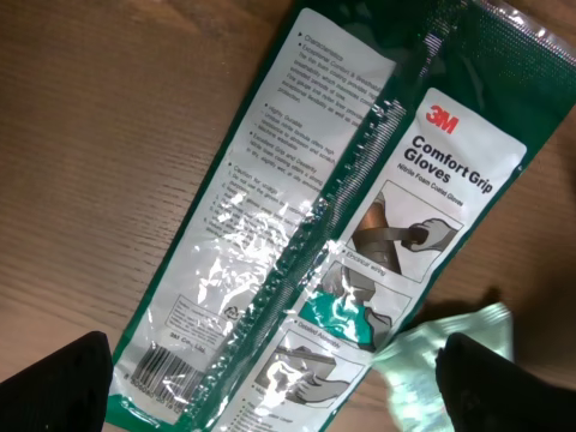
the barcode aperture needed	0.038 m
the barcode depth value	0.241 m
